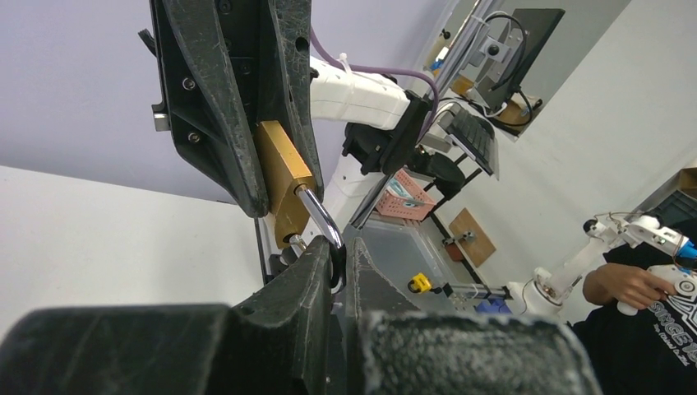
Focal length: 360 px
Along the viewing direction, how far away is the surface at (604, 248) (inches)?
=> It's about 38.1 in away.
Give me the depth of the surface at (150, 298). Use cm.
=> Looks like 58.2 cm.
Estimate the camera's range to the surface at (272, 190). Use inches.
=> Maybe 6.2 in.
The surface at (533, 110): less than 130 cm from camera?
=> No.
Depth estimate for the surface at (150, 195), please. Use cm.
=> Close to 75.4 cm.
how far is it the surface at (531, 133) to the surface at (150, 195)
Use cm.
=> It's about 247.7 cm.
